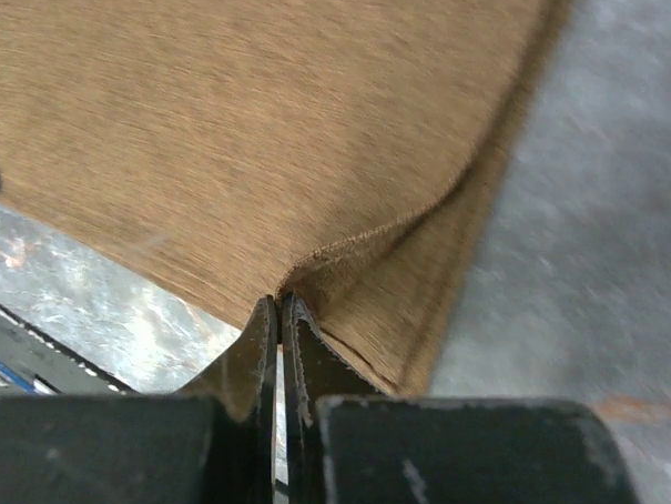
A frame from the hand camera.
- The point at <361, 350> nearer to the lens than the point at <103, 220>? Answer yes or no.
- yes
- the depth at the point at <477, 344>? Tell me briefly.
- Approximately 14.9 centimetres.
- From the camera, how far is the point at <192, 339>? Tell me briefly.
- About 21.7 centimetres from the camera.
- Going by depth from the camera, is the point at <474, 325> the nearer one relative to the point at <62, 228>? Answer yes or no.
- yes
